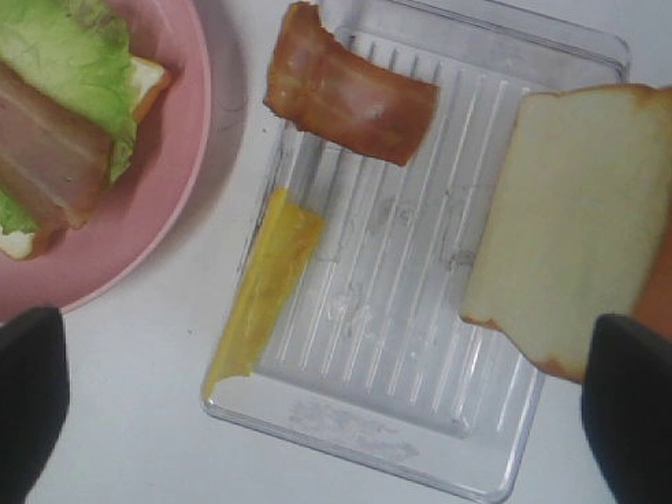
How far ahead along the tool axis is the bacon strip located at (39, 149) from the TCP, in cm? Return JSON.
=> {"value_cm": 18.5}
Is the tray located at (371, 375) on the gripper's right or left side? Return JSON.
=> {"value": "right"}
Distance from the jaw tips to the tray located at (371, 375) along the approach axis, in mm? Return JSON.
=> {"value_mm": 169}
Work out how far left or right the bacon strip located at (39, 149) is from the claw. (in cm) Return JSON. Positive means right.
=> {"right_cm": -12.2}
